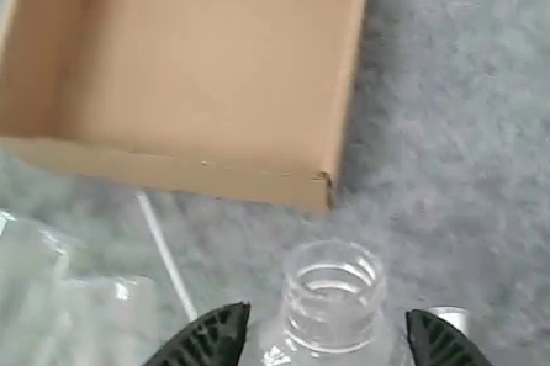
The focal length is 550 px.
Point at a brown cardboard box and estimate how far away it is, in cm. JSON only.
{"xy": [159, 61], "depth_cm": 31.4}
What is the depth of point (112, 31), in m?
0.318
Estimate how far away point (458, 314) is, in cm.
27.8
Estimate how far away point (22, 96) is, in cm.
26.2
